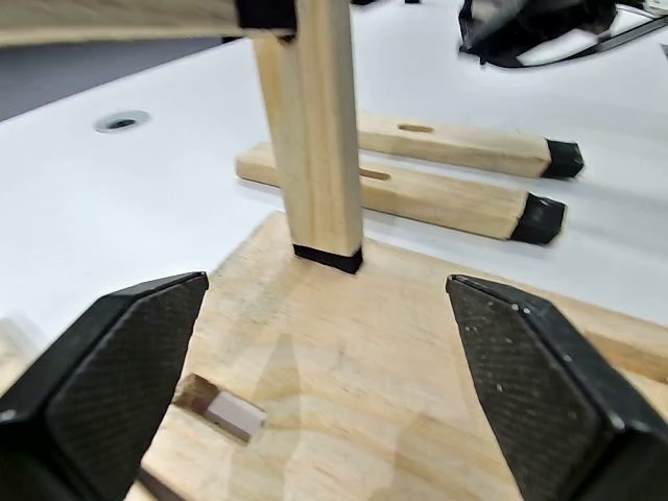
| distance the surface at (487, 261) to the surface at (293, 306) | 5 inches |
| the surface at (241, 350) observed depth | 5 inches |
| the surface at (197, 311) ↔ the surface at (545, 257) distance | 8 inches |
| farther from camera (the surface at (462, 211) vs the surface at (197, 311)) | the surface at (462, 211) |
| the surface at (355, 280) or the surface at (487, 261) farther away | the surface at (487, 261) |
